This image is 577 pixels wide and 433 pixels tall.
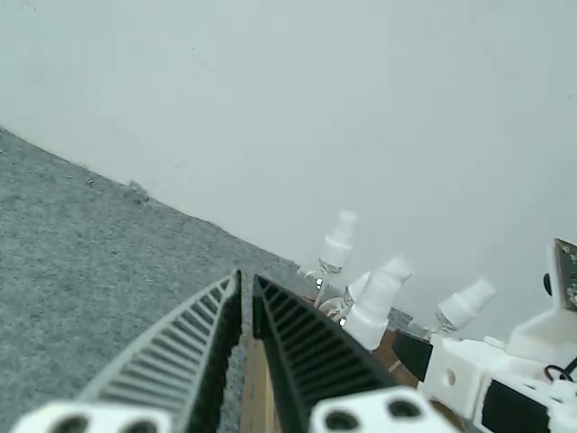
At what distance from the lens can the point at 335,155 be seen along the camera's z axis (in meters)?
0.503

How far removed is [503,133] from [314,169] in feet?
0.727

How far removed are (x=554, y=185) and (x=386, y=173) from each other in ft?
0.645

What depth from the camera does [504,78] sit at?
0.445 m

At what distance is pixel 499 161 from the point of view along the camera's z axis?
0.483 m

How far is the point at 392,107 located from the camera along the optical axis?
0.472 metres

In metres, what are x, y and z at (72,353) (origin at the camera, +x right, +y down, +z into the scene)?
(-0.165, 0.104, 0.316)

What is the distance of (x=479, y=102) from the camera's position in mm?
459

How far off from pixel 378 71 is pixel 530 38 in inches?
6.20

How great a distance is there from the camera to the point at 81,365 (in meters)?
0.310

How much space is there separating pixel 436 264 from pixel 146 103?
0.429 metres

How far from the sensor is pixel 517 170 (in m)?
0.486

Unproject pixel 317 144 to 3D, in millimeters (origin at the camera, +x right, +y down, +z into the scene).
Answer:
(39, -91, 500)

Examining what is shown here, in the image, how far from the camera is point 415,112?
47.1 cm

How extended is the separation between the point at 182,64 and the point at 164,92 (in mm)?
41

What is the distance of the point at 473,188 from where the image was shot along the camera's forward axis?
0.501 meters

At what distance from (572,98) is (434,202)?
0.598 ft

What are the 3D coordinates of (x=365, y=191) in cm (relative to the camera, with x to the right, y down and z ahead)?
(10.2, -3.4, 52.0)
